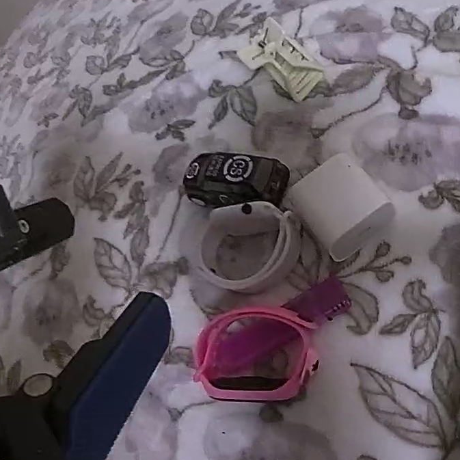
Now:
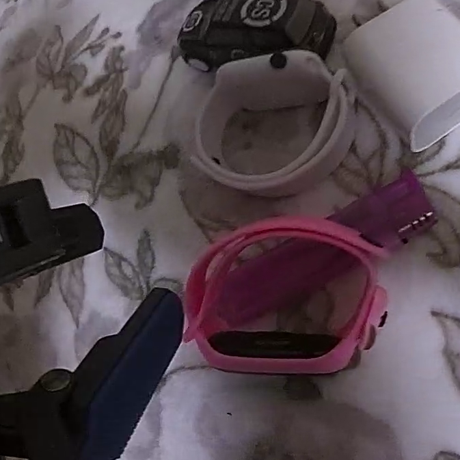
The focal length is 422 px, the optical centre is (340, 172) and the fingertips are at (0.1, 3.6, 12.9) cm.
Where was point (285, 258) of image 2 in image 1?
[255, 331]
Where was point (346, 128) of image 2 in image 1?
[291, 248]
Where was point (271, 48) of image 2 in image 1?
[244, 195]
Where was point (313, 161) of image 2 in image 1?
[272, 269]
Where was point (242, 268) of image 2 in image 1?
[230, 338]
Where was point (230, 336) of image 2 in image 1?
[223, 380]
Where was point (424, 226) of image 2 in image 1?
[342, 309]
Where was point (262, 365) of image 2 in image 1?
[240, 395]
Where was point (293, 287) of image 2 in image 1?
[262, 349]
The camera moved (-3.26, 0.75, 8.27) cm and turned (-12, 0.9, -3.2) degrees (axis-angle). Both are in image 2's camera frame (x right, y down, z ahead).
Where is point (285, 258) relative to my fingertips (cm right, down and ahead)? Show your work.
In image 1: (255, 331)
Lens distortion: too large to triangulate
Estimated depth ~ 13.8 cm
Right of the camera = (x - centre x) * depth / focal length = (285 - 340) * 13.8 / 422 = -1.8 cm
Down from the camera = (y - centre y) * depth / focal length = (258 - 172) * 13.8 / 422 = 2.8 cm
From the fingertips = (right, down, depth) - fingertips = (-1.8, 2.8, 13.8) - (0.1, 3.6, 12.9) = (-1.9, -0.8, 0.9) cm
Between the fingers? maybe
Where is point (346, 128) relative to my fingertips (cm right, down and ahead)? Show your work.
In image 1: (291, 248)
Lens distortion: small
With the camera's turn undone = (291, 248) rotated by (12, -0.9, 3.2) degrees = (283, 156)
Parallax in x = 283 - 346 = -63 px
Pixels from centre = 283 - 340 = -57 px
Depth = (focal length * move right - pixels from centre * move ahead) / parallax = (422 * (-3.26) - (-57) * 8.27) / (-63) = (-1375.72 - (-471.39)) / (-63) = -904.33 / (-63) = 14.4 cm
Right of the camera = (x - centre x) * depth / focal length = (346 - 340) * 14.4 / 422 = 0.2 cm
Down from the camera = (y - centre y) * depth / focal length = (128 - 172) * 14.4 / 422 = -1.5 cm
From the fingertips = (right, down, depth) - fingertips = (0.2, -1.5, 14.4) - (0.1, 3.6, 12.9) = (0.1, -5.1, 1.5) cm
Between the fingers? no
